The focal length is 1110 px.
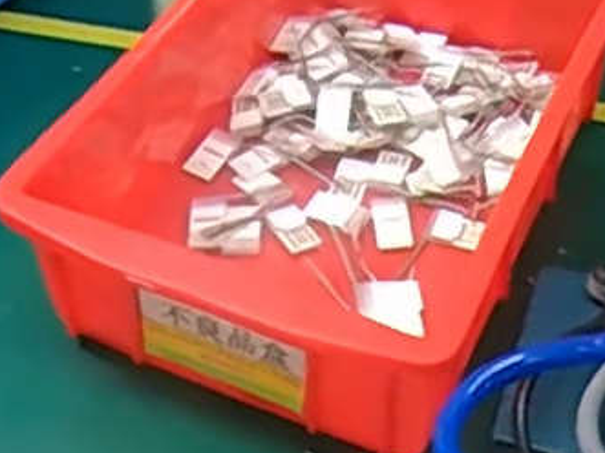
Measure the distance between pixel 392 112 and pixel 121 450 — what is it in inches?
5.87

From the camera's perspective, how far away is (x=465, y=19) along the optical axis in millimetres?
417

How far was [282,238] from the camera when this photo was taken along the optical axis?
35.6cm

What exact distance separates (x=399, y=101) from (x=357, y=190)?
0.128 feet

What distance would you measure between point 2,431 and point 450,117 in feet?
0.589

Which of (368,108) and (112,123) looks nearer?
(112,123)

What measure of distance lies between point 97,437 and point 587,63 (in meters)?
0.180

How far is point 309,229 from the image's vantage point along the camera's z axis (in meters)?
0.361

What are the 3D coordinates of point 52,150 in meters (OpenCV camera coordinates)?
(-0.069, -0.021, 0.311)

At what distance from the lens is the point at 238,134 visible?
15.15 inches

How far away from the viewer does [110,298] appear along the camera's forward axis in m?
0.316

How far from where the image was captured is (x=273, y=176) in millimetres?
375

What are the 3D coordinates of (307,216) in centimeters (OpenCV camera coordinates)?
(0.2, -0.3, 36.5)

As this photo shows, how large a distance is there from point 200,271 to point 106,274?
0.041m

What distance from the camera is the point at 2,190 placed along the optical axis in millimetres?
299

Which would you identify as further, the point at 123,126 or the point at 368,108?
the point at 368,108

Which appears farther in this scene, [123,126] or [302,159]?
[302,159]

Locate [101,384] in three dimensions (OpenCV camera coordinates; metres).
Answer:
(-0.060, 0.047, 0.332)

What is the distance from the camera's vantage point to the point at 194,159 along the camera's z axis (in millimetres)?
378

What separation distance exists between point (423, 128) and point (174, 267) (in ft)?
0.432

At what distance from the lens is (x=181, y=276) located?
279 millimetres
